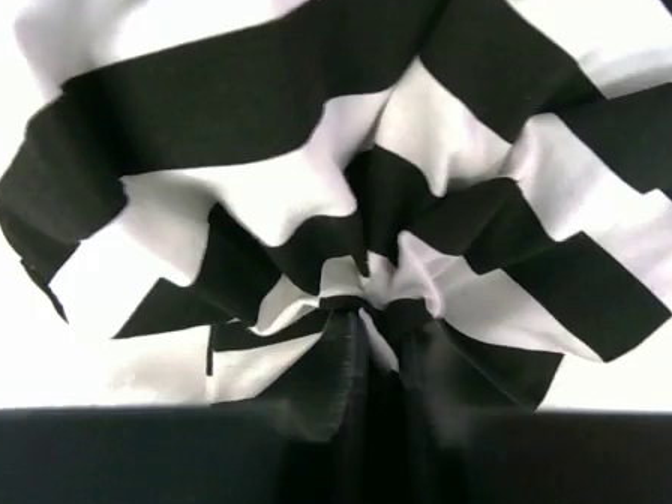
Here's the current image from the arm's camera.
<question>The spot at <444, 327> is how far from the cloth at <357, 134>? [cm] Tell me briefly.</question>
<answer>4.3 cm</answer>
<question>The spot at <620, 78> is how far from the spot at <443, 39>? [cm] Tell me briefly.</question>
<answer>3.4 cm</answer>
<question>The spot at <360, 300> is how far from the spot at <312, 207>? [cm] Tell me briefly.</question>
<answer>2.4 cm</answer>
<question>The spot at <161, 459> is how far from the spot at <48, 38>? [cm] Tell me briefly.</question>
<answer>8.2 cm</answer>
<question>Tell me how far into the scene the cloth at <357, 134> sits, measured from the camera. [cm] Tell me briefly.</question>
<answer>Around 11.9 cm.</answer>
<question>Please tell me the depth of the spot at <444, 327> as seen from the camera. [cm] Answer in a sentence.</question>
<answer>The spot at <444, 327> sits about 11.9 cm away.</answer>
